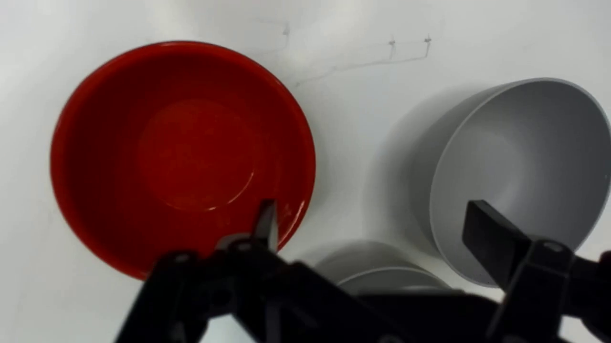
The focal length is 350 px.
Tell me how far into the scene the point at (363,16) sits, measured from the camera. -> 28.4 centimeters
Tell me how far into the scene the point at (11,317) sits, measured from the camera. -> 27.6 centimeters
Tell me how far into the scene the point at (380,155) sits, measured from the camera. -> 31.5 centimeters
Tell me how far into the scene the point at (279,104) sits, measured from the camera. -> 23.9 centimeters
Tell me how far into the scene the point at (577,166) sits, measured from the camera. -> 30.9 centimeters
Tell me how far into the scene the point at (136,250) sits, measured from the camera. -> 24.5 centimeters
